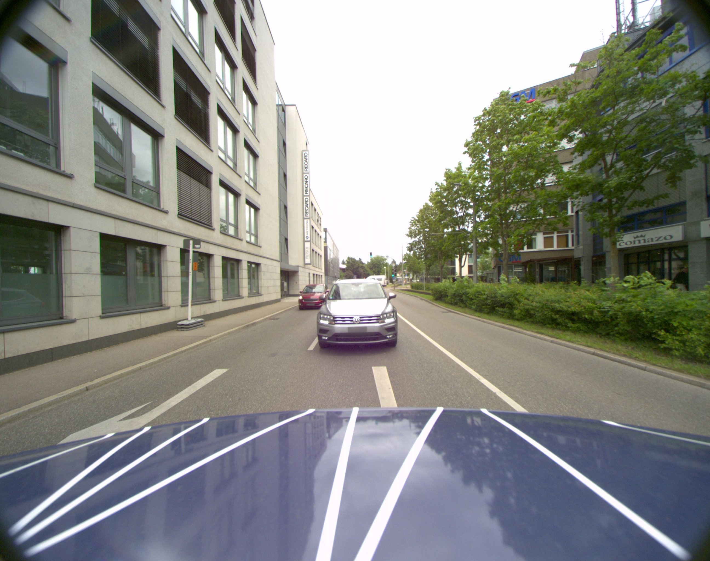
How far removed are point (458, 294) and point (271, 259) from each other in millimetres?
12680

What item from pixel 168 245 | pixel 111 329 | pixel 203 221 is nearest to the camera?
pixel 111 329

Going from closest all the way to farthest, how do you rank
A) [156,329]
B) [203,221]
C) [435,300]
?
[156,329] < [203,221] < [435,300]

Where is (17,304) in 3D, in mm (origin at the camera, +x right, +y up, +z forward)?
(-6339, -402, 4657)

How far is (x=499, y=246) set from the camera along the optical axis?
1981cm

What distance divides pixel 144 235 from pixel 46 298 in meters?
2.65

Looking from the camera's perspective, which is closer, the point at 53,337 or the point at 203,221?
the point at 53,337

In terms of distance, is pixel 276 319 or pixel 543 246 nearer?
pixel 276 319

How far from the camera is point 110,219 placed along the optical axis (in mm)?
6256

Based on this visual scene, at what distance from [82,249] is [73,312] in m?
1.40

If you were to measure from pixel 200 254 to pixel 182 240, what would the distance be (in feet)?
3.59

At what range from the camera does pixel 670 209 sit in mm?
12244

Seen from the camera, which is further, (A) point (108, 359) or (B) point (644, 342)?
(A) point (108, 359)

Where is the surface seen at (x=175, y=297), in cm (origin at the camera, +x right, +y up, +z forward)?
(-609, -49, 841)

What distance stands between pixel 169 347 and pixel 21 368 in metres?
2.38

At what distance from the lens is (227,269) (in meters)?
12.2

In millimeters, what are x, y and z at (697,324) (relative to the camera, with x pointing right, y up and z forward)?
(5815, -700, 4249)

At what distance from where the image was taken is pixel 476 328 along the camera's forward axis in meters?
8.87

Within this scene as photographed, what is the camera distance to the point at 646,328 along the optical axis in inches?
200

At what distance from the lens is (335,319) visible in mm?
5219

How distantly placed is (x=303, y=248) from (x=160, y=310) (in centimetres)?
2172

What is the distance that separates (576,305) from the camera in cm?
636

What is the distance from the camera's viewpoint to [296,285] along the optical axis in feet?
88.2
